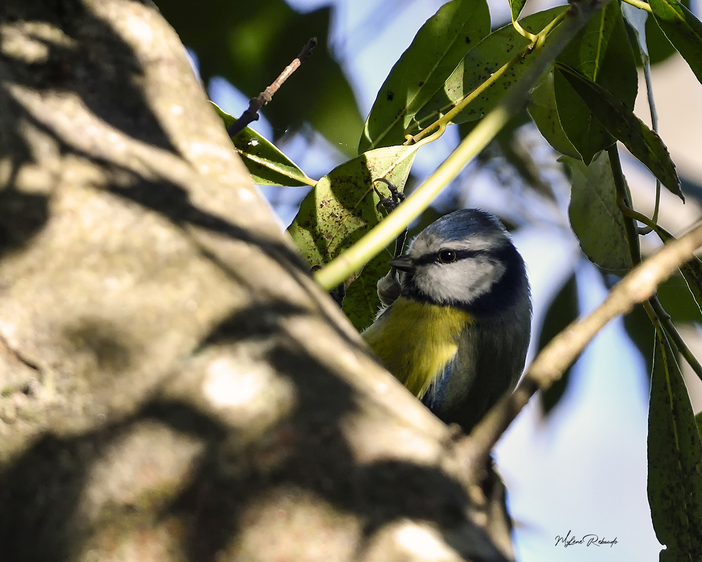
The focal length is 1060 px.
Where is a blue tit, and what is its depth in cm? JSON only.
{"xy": [455, 316], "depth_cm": 30.4}
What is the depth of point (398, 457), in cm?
15.3
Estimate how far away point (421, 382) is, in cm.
28.8
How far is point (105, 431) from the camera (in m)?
0.153
